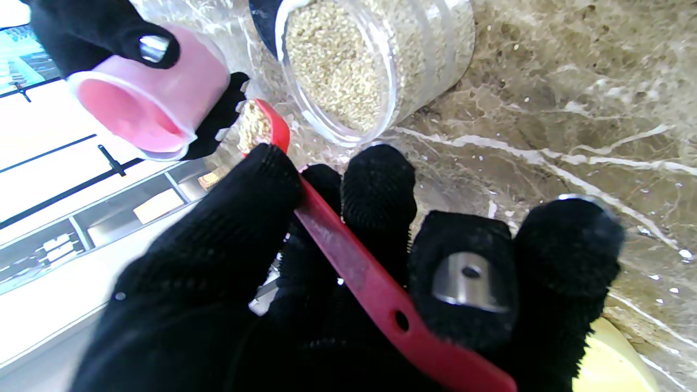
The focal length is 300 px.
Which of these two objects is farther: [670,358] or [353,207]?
[670,358]

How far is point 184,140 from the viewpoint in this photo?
19.0 cm

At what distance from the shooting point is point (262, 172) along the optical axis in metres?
0.083

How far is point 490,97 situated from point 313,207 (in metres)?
0.161

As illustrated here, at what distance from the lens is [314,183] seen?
106 mm

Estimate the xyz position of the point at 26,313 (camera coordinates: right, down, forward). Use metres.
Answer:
(-0.652, 0.226, 0.582)

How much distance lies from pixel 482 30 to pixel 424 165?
11.7cm

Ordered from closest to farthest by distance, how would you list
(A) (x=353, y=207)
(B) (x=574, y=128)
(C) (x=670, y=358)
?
(A) (x=353, y=207), (B) (x=574, y=128), (C) (x=670, y=358)

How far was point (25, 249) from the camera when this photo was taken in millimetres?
708

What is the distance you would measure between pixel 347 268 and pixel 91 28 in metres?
0.191

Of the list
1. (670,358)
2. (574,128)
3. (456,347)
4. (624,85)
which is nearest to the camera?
(456,347)

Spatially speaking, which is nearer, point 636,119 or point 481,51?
point 636,119

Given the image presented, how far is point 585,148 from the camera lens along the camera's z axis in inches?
6.82

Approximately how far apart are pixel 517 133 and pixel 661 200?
0.276 feet

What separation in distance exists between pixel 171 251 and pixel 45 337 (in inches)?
30.33

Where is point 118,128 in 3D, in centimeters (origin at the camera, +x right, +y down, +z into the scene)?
(-15.1, -4.7, 19.0)

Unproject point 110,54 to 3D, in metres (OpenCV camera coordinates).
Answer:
(-0.147, -0.089, 0.179)

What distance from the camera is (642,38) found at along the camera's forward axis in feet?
0.433

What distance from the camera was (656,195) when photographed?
161 mm

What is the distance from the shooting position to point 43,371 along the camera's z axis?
1.673 ft

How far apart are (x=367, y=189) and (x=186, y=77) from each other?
0.524ft

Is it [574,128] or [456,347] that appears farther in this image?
[574,128]

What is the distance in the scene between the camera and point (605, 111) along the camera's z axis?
157 millimetres
